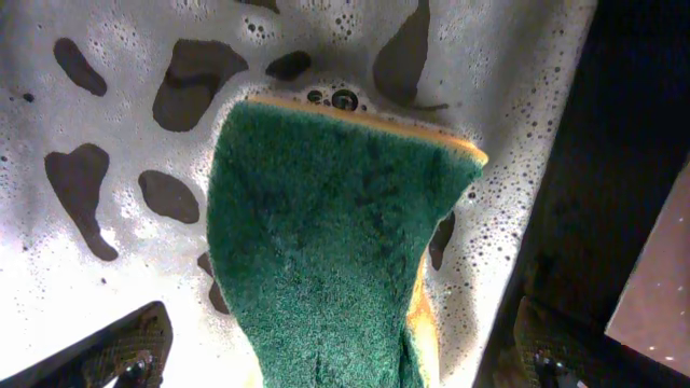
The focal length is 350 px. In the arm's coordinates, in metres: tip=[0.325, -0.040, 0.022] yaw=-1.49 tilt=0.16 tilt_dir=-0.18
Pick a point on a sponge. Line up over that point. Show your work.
Sponge: pixel (325, 237)
Going straight down, the gripper lands at: (342, 318)
Gap right in the picture ≈ -0.005 m
Gap up in the picture ≈ 0.024 m
Picture right, in the arm's axes = (cos(yaw), sin(yaw)) = (cos(-1.49), sin(-1.49)) = (0.081, -0.997)
Picture up, in the arm's axes = (-sin(yaw), cos(yaw)) = (0.997, 0.081)
Move = gap right × picture right + gap up × picture up = -0.005 × (0.081, -0.997) + 0.024 × (0.997, 0.081) = (0.024, 0.007) m
Target = tip + move = (0.325, -0.040) + (0.024, 0.007) = (0.349, -0.033) m
Distance to move = √(0.024² + 0.007²) = 0.025 m
Lined up to begin with (within 0.02 m)? 0.025 ≥ 0.02, so no
